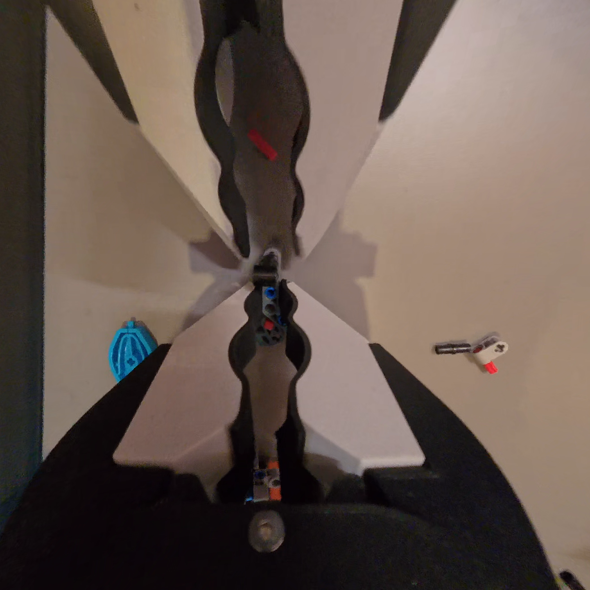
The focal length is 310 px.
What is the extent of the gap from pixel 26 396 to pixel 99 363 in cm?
4.7

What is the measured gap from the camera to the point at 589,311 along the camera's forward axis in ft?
0.558

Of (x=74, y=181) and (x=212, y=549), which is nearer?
(x=212, y=549)

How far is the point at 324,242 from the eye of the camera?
6.37 inches

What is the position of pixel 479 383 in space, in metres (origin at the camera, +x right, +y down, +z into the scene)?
(0.101, 0.049, 0.179)

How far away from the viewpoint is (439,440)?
0.069m

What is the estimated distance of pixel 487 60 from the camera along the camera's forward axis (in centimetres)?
14.5

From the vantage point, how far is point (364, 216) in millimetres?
159

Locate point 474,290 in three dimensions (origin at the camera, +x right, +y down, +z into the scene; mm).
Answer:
(90, -2, 168)

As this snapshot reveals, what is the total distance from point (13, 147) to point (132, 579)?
18.0cm

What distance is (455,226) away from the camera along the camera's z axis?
161mm

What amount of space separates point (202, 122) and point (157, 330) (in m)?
0.118

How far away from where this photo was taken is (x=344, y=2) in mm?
70

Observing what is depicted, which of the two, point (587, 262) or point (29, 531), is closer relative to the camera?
point (29, 531)

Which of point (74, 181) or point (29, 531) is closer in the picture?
point (29, 531)

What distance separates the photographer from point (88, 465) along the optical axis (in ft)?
0.187

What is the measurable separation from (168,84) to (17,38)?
11.0 centimetres

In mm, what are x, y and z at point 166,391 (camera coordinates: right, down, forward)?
(-32, 24, 75)

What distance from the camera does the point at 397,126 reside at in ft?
0.493

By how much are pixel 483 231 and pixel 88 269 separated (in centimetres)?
20.2

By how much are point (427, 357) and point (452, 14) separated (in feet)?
0.499
